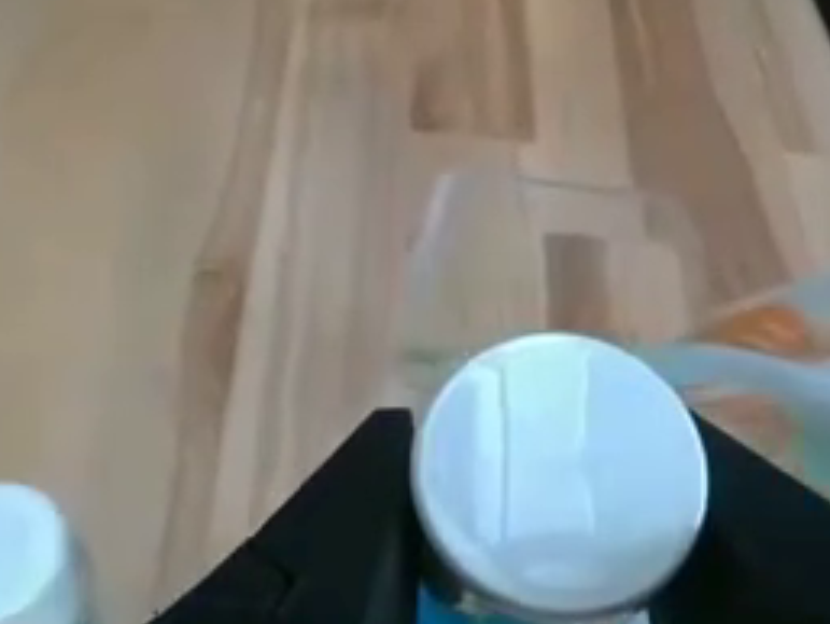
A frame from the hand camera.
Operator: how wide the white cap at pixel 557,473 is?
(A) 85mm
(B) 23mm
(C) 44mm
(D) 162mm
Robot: B
